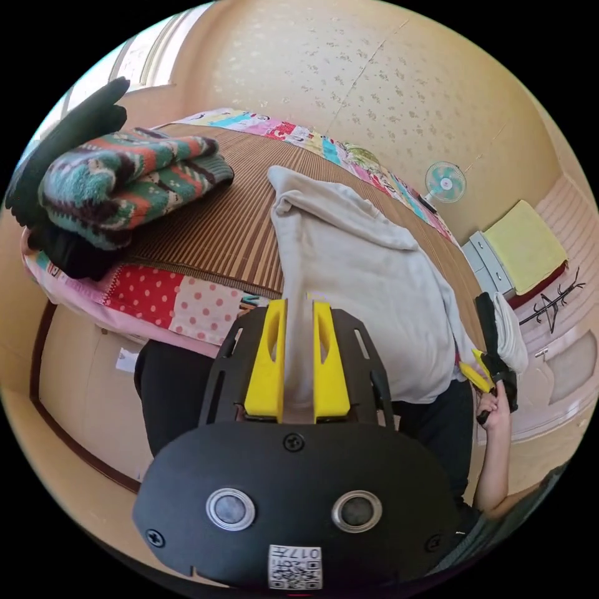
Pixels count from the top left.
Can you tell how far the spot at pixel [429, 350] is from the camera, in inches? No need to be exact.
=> 14 inches
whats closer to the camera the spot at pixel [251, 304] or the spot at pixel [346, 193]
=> the spot at pixel [251, 304]
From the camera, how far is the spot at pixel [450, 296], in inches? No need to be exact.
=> 18 inches
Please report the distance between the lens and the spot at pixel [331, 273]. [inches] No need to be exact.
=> 13 inches
